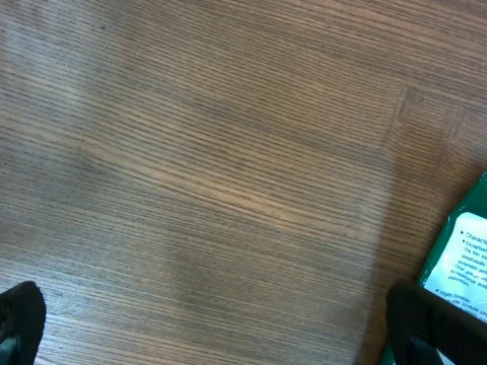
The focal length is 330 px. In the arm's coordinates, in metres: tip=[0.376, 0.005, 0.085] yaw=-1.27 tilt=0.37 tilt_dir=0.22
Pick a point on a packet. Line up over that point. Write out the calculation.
Packet: at (480, 273)
Spot straight below the gripper: (209, 226)
Error right in the picture: about 0.153 m
Error up in the picture: about -0.022 m
Picture right, in the arm's axes = (cos(yaw), sin(yaw)) = (cos(-1.27), sin(-1.27)) = (0.296, -0.955)
Picture up, in the arm's axes = (-sin(yaw), cos(yaw)) = (0.955, 0.296)
Move = error right * picture right + error up * picture up = 0.153 * (0.296, -0.955) + (-0.022) * (0.955, 0.296) = (0.024, -0.153) m
Goal = tip + move = (0.376, 0.005) + (0.024, -0.153) = (0.400, -0.148) m
Length of the move = sqrt(0.024^2 + (-0.153)^2) = 0.155 m
Lined up to begin with (within 0.02 m)? 0.155 >= 0.02, so no
